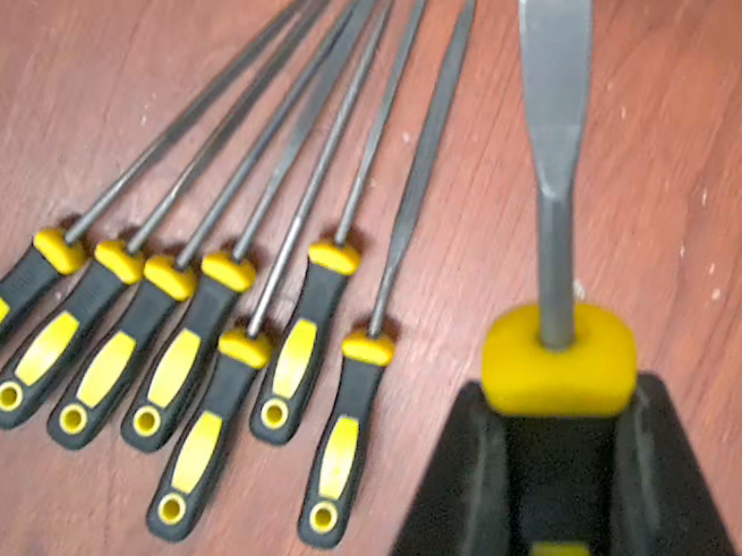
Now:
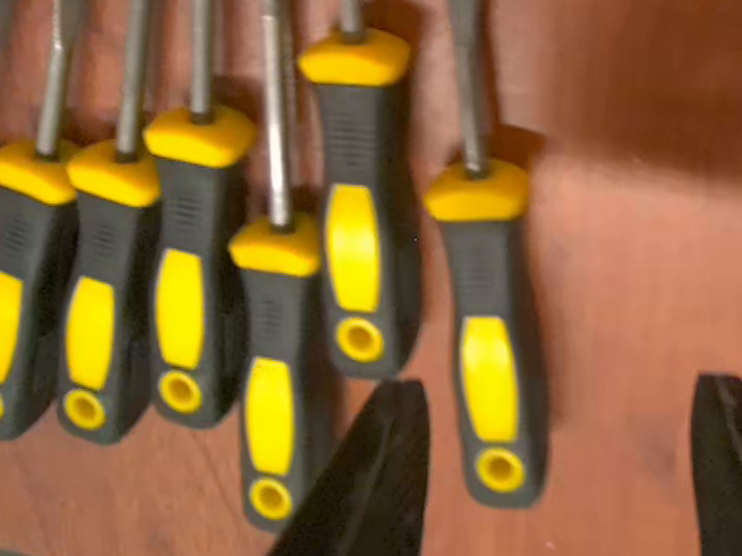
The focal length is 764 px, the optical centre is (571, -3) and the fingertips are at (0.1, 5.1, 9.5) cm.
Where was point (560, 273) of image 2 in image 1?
[393, 408]
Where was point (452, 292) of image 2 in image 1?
[335, 400]
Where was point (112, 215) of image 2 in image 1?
[157, 299]
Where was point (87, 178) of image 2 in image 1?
[154, 272]
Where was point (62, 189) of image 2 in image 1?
[135, 274]
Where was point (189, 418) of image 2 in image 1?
[140, 442]
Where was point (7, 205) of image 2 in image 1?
[94, 273]
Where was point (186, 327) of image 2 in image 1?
[172, 380]
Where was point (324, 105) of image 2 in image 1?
[309, 274]
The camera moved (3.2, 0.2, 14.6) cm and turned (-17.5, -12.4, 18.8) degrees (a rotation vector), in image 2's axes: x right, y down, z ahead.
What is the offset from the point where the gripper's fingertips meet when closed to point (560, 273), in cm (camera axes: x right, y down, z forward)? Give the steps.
Match in image 1: (393, 408)
Lens distortion: small, but non-square pixels can throw off triangulation
Depth ~ 14.2 cm
Right of the camera ~ -0.2 cm
Down from the camera ~ 4.8 cm
Offset = (right, down, depth) - fingertips = (-0.2, 4.8, 14.2) - (0.1, 5.1, 9.5) = (-0.3, -0.3, 4.7) cm
If I closed now, would that point be between the fingertips? no
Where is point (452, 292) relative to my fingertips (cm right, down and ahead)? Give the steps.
Match in image 1: (335, 400)
Lens distortion: small, but non-square pixels can throw off triangulation
Depth ~ 13.3 cm
Right of the camera ~ -2.1 cm
Down from the camera ~ 4.8 cm
Offset = (right, down, depth) - fingertips = (-2.1, 4.8, 13.3) - (0.1, 5.1, 9.5) = (-2.2, -0.3, 3.8) cm
If I closed now, would that point be between the fingertips? no
